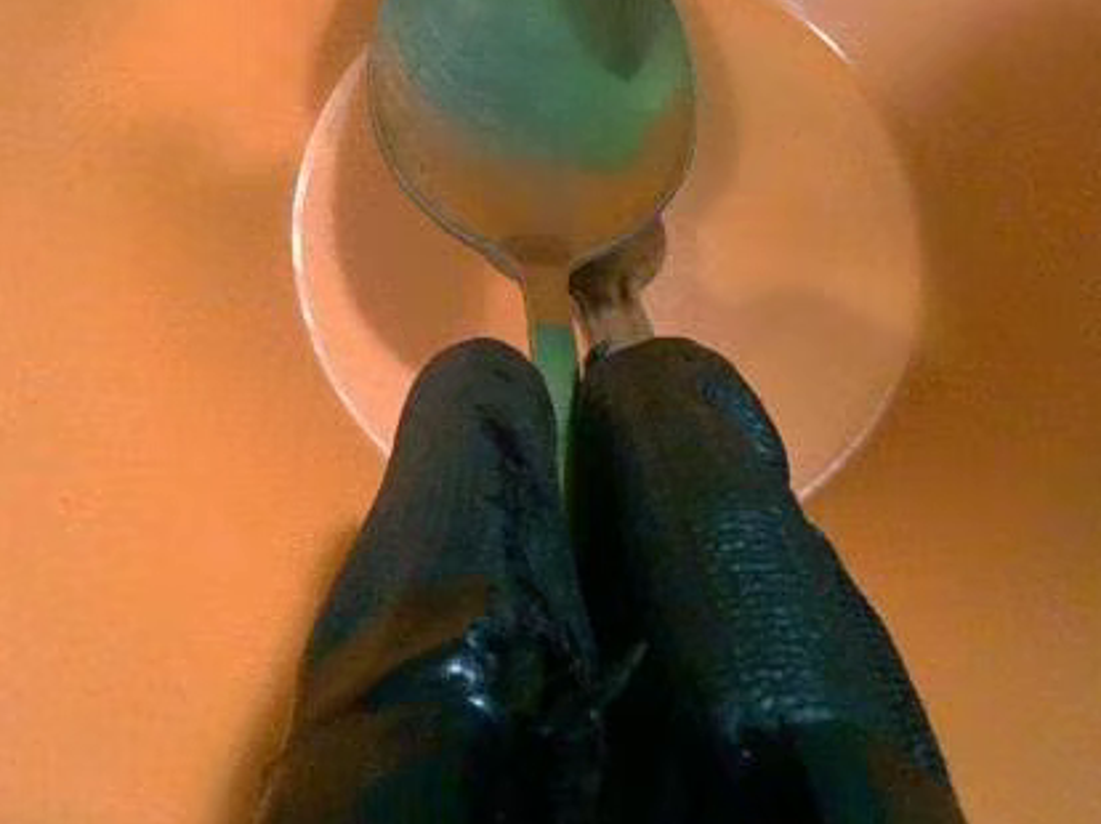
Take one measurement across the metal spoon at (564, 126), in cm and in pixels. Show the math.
Real size ≈ 4.2 cm
Edge pixels: (427, 214), (689, 47)
Size in pixels = √((689 - 427)² + (214 - 47)²) = 311 px
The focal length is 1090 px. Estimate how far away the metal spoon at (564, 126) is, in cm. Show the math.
Depth = focal length · real size / size in pixels = 1090 · 4.2 / 311 = 14.7 cm
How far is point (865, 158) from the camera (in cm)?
15.8
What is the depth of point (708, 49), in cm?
15.2
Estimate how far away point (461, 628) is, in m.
0.062
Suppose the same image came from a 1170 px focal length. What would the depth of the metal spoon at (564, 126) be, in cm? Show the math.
Depth = focal length · real size / size in pixels = 1170 · 4.2 / 311 = 15.8 cm
